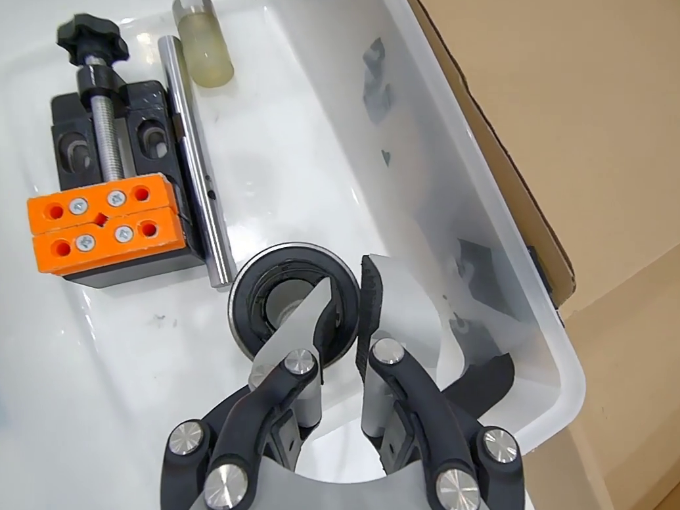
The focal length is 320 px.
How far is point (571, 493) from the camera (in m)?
0.16
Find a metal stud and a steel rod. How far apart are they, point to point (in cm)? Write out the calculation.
Metal stud: pixel (203, 52), depth ≈ 18.1 cm
Steel rod: pixel (192, 160), depth ≈ 17.9 cm
Difference in the image plane ≈ 6.6 cm
Depth difference = 18.1 − 17.9 = 0.2 cm
Distance = √(difference in the image plane² + depth difference²) = √(6.6² + 0.2²) = 6.6 cm
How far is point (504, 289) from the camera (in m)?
0.13
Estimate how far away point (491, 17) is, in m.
0.18
